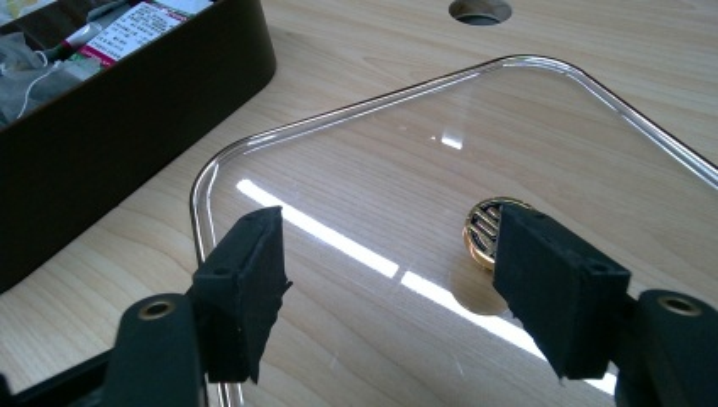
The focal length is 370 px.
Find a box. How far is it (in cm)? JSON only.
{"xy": [90, 144], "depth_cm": 17.7}
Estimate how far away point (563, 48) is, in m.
0.26
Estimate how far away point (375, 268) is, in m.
0.17
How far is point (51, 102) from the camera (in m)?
0.16
